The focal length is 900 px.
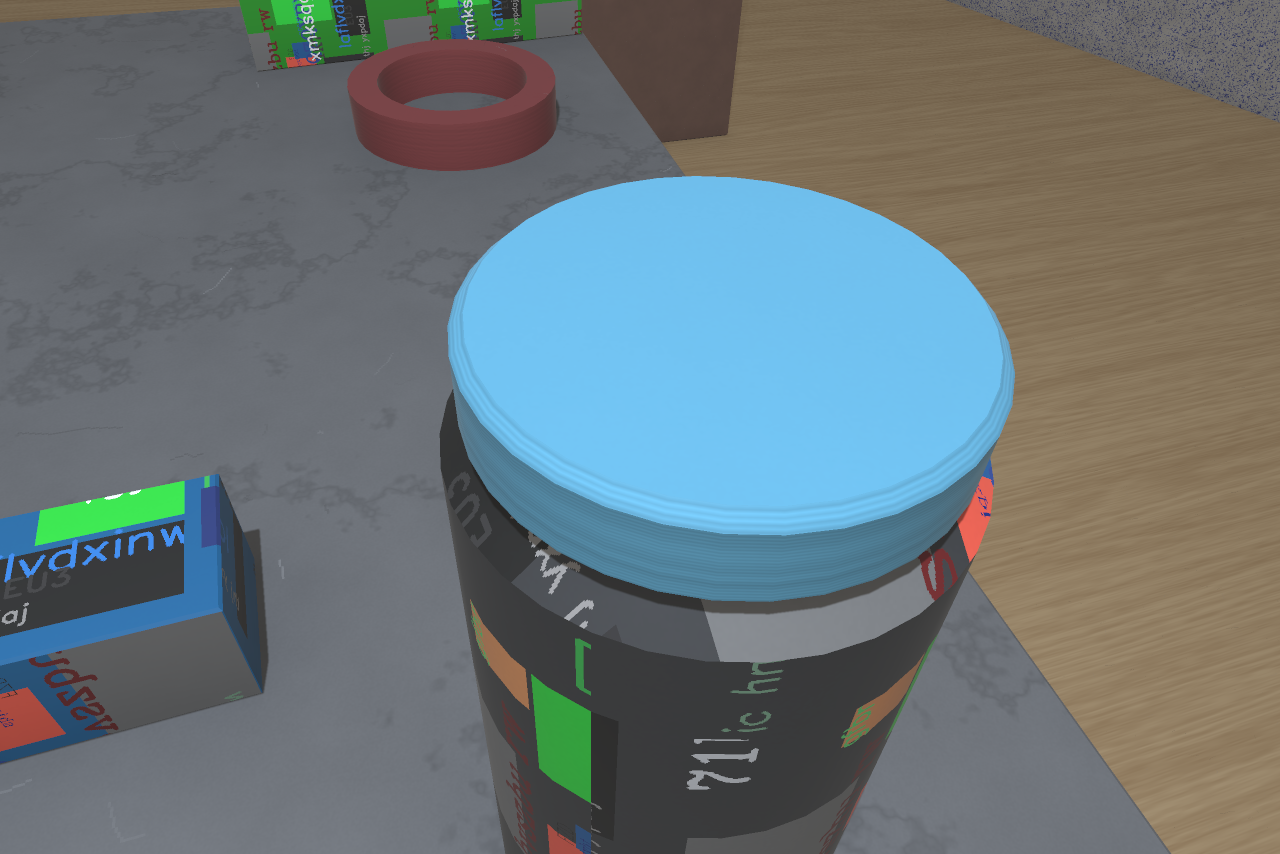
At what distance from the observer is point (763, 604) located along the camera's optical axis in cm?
9.8

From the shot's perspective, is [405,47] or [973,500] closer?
[973,500]

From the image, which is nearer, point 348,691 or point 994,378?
point 994,378

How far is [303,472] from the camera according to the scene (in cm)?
29.5

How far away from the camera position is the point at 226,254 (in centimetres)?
38.3

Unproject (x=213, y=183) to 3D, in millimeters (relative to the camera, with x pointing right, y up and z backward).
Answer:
(-201, 115, -425)

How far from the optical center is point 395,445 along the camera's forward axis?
30.5 centimetres

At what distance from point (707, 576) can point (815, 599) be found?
1.4cm

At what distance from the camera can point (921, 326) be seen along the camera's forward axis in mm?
109

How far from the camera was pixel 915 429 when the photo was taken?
0.10m

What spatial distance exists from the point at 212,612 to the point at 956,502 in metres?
0.18

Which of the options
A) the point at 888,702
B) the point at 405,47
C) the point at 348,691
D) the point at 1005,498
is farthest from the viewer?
the point at 1005,498

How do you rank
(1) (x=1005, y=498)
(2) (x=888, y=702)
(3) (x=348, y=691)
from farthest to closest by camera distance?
1. (1) (x=1005, y=498)
2. (3) (x=348, y=691)
3. (2) (x=888, y=702)

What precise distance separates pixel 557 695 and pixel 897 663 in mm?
42

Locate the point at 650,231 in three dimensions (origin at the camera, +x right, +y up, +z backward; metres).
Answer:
(0.001, 0.027, -0.122)

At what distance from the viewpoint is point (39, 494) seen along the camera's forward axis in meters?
0.28

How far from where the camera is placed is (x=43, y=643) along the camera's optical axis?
202mm

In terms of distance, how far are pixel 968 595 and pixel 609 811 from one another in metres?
0.17

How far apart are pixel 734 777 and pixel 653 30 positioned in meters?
2.19

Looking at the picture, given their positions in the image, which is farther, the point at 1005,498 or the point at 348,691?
the point at 1005,498

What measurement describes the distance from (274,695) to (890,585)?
0.19 meters

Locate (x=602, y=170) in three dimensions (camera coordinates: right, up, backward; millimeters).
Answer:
(-19, 128, -448)

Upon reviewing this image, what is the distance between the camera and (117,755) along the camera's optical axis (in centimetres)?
22.4
